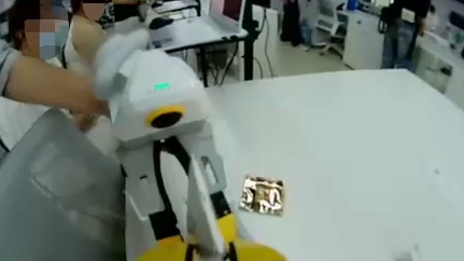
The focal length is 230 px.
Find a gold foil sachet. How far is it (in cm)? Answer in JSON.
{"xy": [262, 194], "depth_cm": 32.0}
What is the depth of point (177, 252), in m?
0.096
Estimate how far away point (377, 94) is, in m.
0.546
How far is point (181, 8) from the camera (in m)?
1.255
